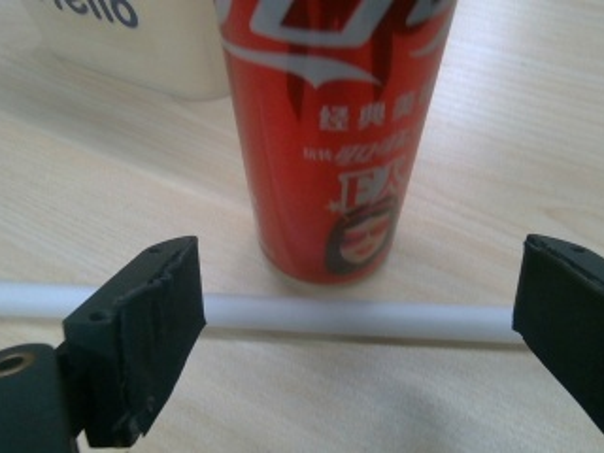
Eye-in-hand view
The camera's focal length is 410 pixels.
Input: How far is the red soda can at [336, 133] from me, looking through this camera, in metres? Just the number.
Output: 0.097
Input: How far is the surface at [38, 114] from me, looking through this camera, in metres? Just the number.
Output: 0.228
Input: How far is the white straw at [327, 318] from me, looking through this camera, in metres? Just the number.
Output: 0.152
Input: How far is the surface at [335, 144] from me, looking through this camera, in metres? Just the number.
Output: 0.100
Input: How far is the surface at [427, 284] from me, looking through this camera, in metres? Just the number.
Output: 0.162
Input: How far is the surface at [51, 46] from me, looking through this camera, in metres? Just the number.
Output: 0.254
